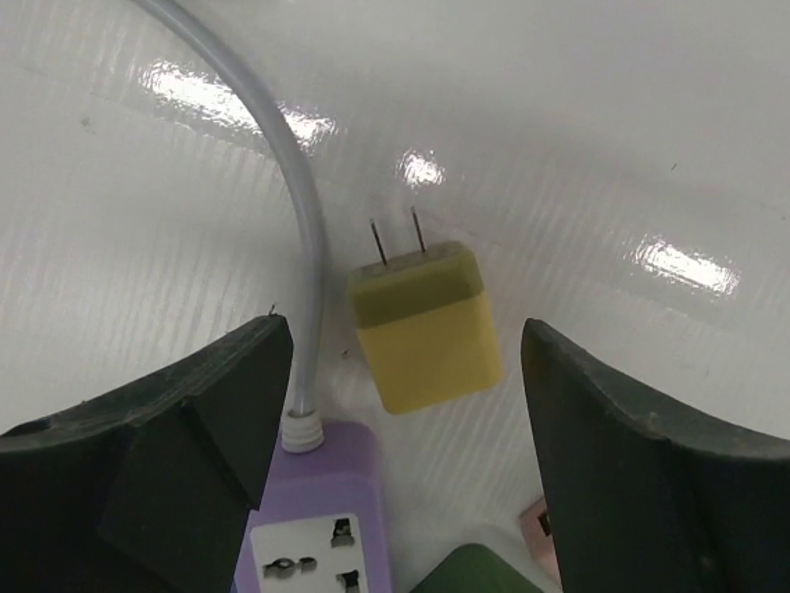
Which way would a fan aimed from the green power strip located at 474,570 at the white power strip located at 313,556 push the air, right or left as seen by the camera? left
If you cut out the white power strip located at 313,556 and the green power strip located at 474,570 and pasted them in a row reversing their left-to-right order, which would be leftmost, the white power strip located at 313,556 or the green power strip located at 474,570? the green power strip
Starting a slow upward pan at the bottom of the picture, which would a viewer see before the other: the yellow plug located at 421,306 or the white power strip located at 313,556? the white power strip
